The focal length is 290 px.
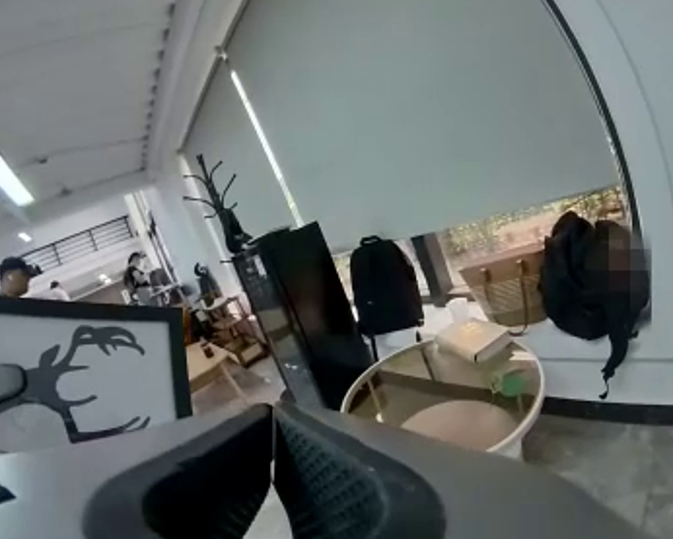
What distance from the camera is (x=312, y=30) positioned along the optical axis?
1362 millimetres

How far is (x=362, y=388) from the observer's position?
1.10m

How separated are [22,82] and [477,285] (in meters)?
3.29

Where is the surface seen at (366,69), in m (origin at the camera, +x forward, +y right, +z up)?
(1.294, 0.185, 0.974)

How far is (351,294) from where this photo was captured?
197.1 cm

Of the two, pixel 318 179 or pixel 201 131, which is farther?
pixel 201 131

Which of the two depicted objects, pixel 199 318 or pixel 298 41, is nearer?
pixel 298 41

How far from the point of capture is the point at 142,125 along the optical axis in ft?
9.32

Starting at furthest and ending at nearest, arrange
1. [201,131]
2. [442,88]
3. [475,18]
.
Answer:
[201,131] → [442,88] → [475,18]

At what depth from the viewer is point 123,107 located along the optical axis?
7.675 ft

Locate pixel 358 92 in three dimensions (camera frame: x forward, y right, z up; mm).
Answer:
(1380, 144, 894)

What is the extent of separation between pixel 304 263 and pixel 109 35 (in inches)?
90.56

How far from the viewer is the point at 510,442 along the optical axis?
0.62m

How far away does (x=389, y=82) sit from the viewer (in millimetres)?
1252

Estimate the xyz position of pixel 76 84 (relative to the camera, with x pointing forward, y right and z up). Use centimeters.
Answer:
(163.7, -216.0, 163.1)

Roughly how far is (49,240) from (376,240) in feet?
17.70

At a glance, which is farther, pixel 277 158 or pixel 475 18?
pixel 277 158

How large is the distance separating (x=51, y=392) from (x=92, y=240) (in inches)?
221.01

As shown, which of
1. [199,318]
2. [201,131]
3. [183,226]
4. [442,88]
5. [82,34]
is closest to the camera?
[442,88]

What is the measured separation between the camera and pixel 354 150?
156.1 centimetres

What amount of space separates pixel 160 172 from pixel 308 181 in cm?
320.1

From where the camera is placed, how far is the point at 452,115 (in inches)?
45.23

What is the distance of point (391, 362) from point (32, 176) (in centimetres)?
425.8
